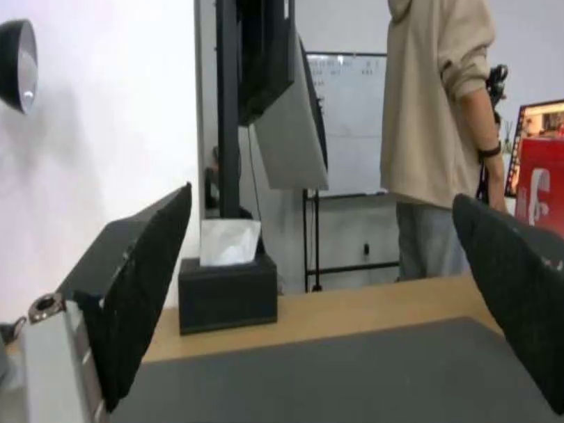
1. Is pixel (446, 284) nearer to the camera than pixel (92, 95), or the other way round? Answer in JSON.
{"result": "pixel (92, 95)"}
2. Camera-wise, pixel (225, 283) or pixel (372, 130), which is closer? Answer in JSON.
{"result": "pixel (225, 283)"}
3. Camera-to-pixel (462, 3) range (mm)? A rough figure will do. Answer in JSON.
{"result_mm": 1091}
4. For the log: distance between pixel (372, 130) and pixel (92, 95) (mm)? A rough figure will do. Answer in JSON.
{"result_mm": 2573}
